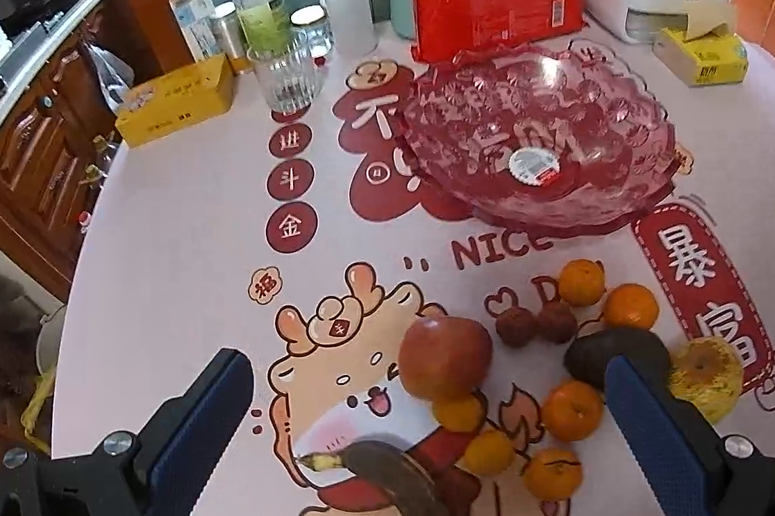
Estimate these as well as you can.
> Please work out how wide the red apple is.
It measures about 6 centimetres.
